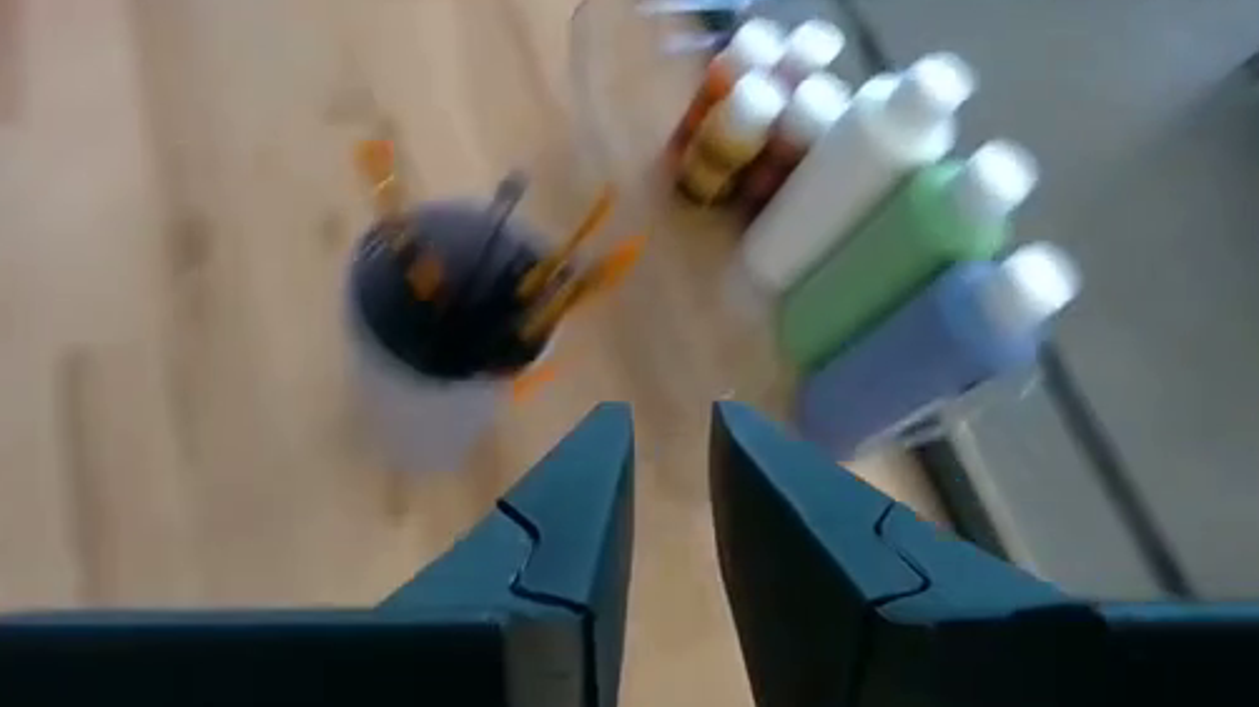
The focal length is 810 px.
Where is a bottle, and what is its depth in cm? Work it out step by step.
Position in the image: (961, 337)
Edges: (912, 298), (960, 395)
Size in pixels = √((960 - 912)² + (395 - 298)²) = 108 px
Real size ≈ 4.6 cm
Depth = focal length · real size / size in pixels = 810 · 4.6 / 108 = 34.5 cm
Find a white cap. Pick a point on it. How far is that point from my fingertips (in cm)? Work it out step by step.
Where the fingertips would meet: pixel (688, 443), depth ≈ 10.9 cm
White cap: pixel (991, 186), depth ≈ 33.3 cm
Forward = object depth - fingertip depth = 33.3 - 10.9 = 22.4 cm
Right of the fingertips ≈ 14.7 cm
Down from the fingertips ≈ -6.7 cm
Total distance = √(forward² + right² + down²) = √(22.4² + 14.7² + (-6.7)²) = 27.6 cm
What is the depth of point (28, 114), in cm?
39.9
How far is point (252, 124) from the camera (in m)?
0.433
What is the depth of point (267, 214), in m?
0.412
